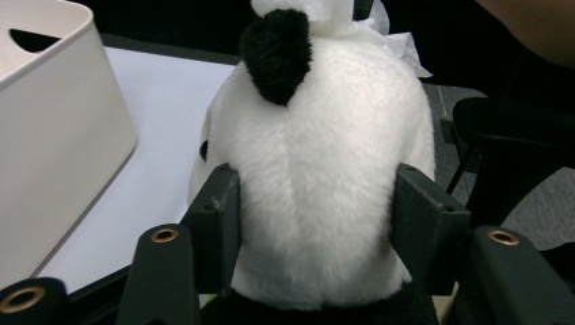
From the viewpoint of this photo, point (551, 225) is 1129 mm away.
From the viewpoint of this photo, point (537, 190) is 1236 mm away.
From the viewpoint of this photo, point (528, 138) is 349 mm away.
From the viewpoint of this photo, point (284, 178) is 90 mm away.
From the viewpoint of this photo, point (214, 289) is 76 mm away.
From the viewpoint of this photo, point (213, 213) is 72 mm away.
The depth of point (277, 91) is 91 mm.
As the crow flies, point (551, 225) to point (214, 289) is 1493 mm.
